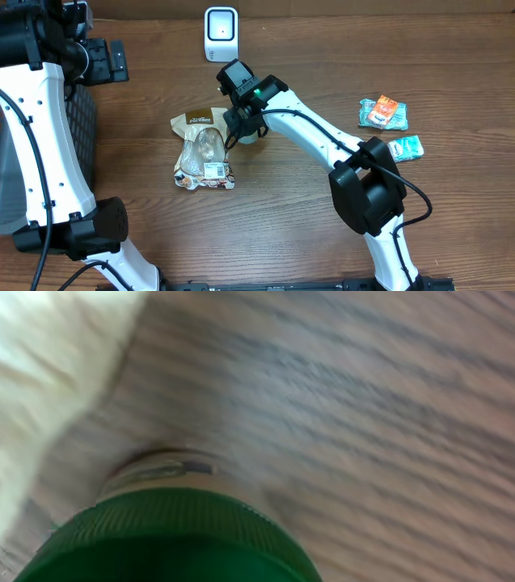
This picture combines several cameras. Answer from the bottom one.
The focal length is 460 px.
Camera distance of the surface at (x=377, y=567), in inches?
It's about 6.4 in away.

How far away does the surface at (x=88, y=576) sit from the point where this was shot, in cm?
It's 6.4 cm away.

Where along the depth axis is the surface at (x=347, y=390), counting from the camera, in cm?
Around 15.7 cm.

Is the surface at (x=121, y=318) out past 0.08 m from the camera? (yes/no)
Yes

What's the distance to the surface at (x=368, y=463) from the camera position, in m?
0.160 m from the camera.

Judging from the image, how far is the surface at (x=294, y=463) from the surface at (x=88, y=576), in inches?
Just about 3.9 in.

